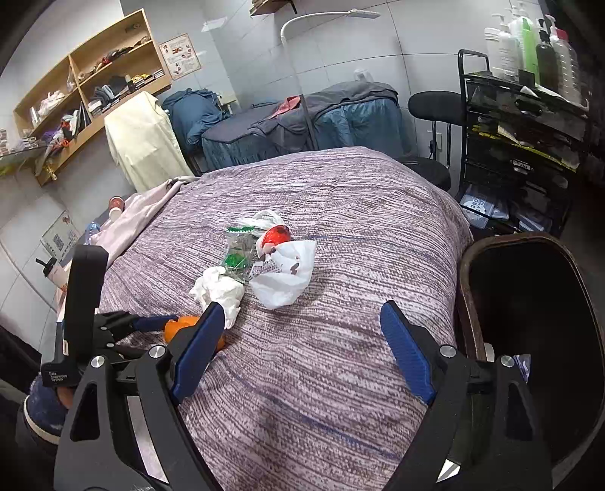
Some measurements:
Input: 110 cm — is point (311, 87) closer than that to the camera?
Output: No
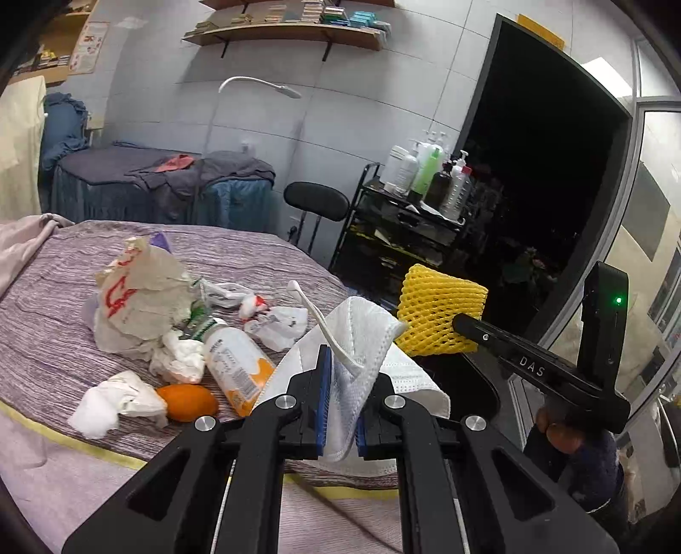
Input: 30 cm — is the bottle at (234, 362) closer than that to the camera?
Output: Yes
